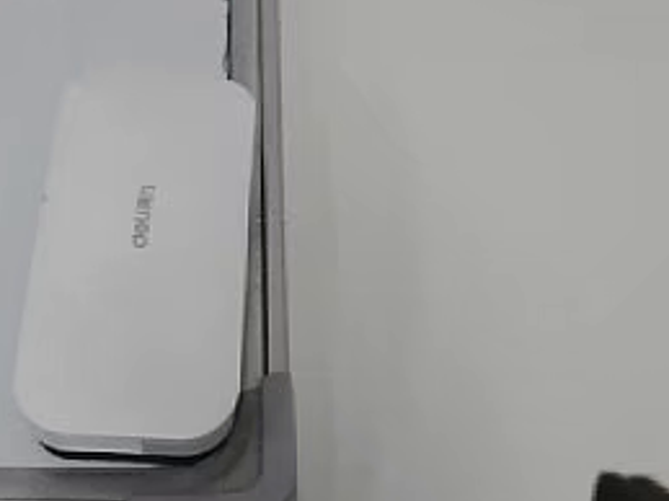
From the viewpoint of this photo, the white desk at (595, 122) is 44.8 cm away.
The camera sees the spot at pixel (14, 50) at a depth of 43.8 cm.
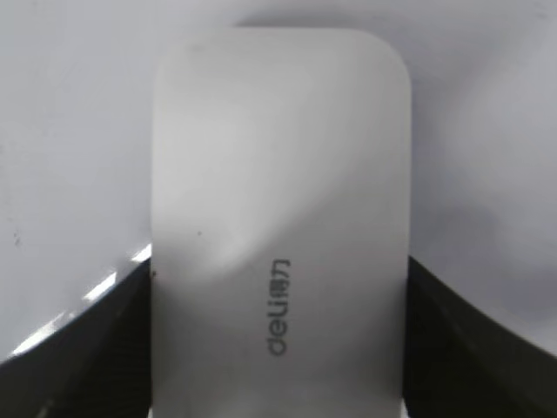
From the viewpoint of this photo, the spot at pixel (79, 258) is 14.7 cm away.
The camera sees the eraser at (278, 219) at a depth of 10.3 cm.
